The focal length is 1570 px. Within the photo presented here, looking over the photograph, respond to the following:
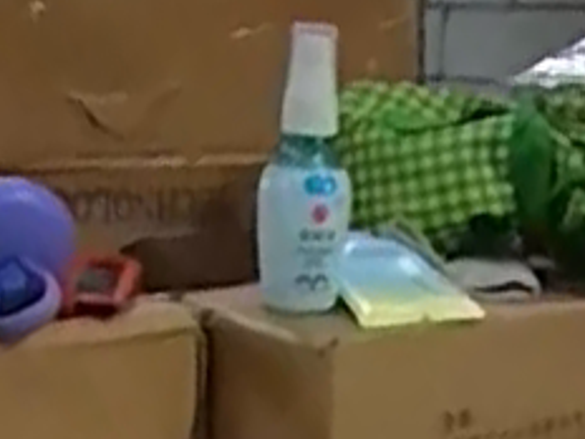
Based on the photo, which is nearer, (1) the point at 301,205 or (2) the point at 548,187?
(1) the point at 301,205

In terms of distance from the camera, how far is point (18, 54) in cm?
84.8

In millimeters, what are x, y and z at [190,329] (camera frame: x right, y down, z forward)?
(-43, 46, 666)

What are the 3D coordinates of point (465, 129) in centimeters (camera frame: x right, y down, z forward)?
(8.5, -4.4, 77.3)

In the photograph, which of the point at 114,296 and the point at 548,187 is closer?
the point at 114,296

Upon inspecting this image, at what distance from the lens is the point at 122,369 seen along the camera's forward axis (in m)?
0.641

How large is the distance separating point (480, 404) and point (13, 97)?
1.090ft

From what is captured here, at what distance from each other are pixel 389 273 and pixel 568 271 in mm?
142

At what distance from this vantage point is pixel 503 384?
68.8 centimetres

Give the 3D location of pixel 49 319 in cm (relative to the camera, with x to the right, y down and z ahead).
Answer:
(-9.4, 3.8, 60.8)

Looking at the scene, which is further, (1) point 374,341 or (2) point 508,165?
(2) point 508,165

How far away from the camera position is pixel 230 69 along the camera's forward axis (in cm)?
90.1

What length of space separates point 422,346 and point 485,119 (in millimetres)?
163

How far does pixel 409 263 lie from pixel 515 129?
10.2cm

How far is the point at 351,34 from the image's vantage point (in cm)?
93.8

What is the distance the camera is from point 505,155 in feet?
2.532

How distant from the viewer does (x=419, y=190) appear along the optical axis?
78.2cm

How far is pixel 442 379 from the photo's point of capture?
0.661 metres

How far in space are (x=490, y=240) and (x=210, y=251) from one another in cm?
21.5

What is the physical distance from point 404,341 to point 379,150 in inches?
6.13

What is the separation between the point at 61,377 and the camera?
0.617m
